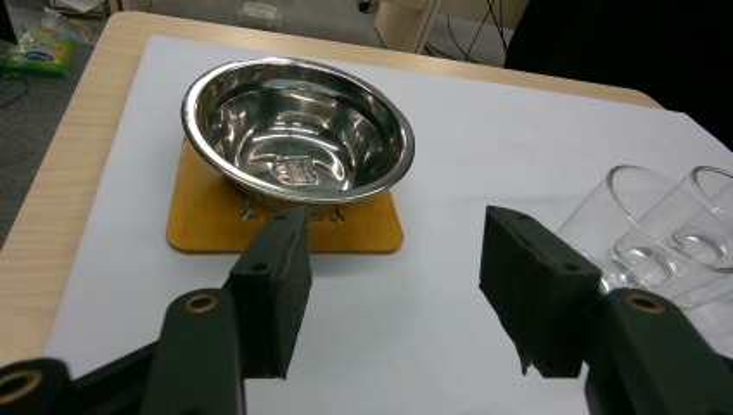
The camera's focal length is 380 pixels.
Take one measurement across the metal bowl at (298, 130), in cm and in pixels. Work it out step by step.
Physical size ≈ 13.4 cm
Edge pixels: (182, 111), (414, 150)
Apparent size = √((414 - 182)² + (150 - 111)²) = 235 px
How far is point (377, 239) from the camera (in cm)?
23.9
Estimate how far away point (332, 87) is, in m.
0.272
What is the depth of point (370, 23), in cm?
223.4
